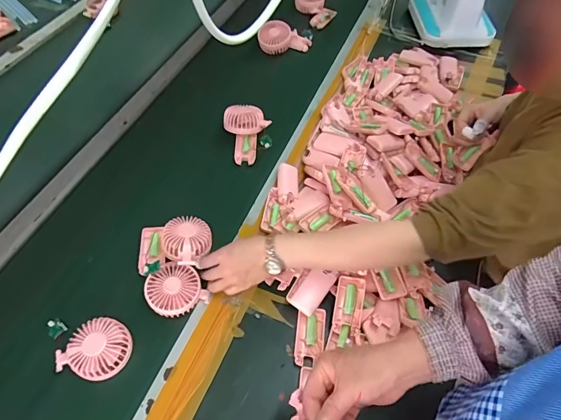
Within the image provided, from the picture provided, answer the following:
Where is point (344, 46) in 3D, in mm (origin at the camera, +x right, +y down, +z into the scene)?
(196, -503, 1177)

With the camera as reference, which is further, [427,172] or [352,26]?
[352,26]

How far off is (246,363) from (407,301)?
289 mm

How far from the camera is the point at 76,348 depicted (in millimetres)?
579

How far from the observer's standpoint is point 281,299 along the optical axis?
0.678 meters

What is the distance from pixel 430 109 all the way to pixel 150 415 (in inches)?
31.73

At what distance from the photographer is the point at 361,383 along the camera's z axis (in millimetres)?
372

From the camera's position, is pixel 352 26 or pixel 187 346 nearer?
pixel 187 346

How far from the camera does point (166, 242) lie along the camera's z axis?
668 mm

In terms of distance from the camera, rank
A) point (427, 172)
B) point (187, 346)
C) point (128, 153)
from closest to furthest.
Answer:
point (187, 346) < point (427, 172) < point (128, 153)

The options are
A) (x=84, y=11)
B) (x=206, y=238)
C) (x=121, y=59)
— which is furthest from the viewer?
(x=121, y=59)

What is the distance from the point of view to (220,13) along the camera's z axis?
3.901 feet

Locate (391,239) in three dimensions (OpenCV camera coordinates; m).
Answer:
(0.158, 0.041, 0.543)

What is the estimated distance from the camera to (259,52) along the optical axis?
1.074m

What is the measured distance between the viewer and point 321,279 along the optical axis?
674mm

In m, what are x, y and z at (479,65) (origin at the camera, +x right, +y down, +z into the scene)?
(0.556, -0.406, 1.071)

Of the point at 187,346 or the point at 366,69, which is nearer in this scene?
the point at 187,346

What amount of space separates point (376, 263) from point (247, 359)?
0.854 feet

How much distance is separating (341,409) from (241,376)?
0.895 feet

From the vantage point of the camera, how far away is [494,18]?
1136mm

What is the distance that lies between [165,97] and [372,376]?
33.57 inches

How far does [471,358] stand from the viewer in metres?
0.356

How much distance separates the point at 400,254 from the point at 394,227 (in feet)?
0.131
